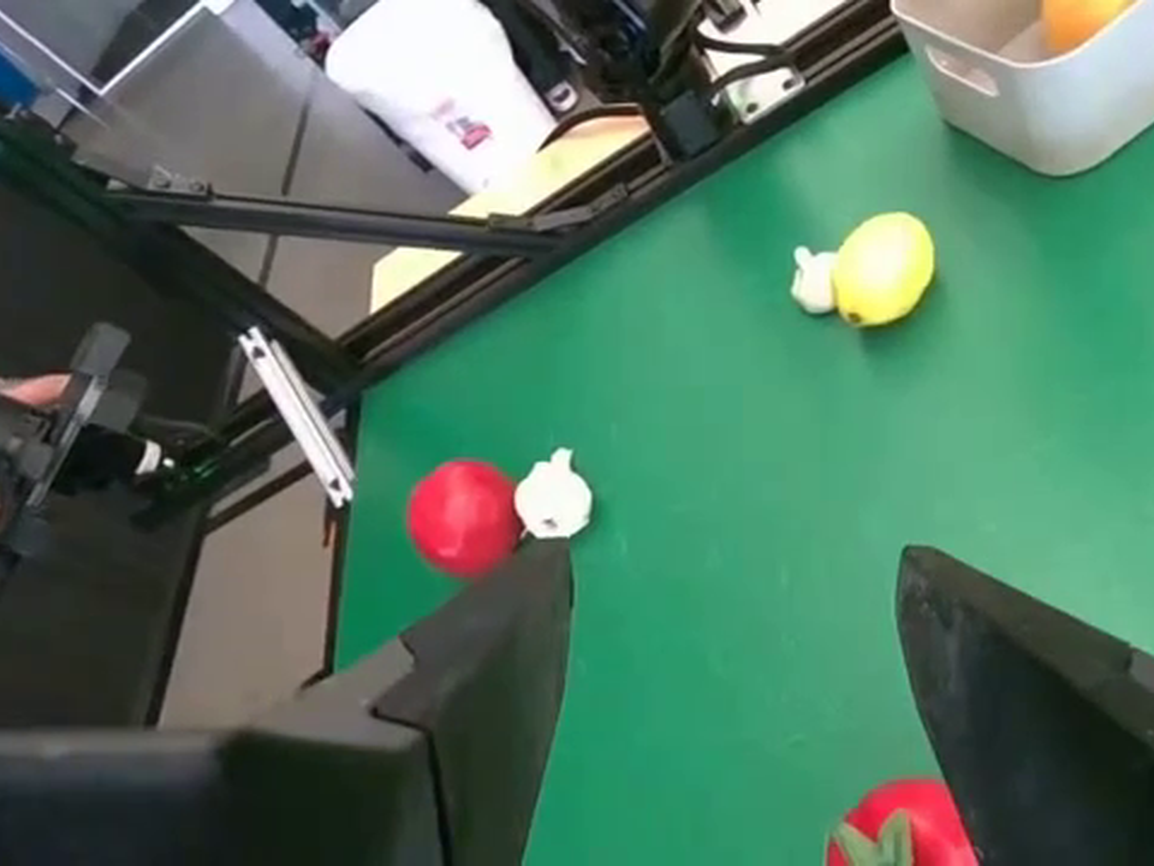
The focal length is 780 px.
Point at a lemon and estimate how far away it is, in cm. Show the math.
Position in the image: (883, 273)
Edges: (883, 215), (883, 323)
Size in the image = 323 − 215 = 108 px
Physical size ≈ 5.7 cm
Distance = focal length × physical size / size in the image = 780 × 5.7 / 108 = 41.2 cm
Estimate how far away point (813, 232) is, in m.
0.49
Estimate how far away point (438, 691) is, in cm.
6.3
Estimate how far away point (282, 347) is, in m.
0.63
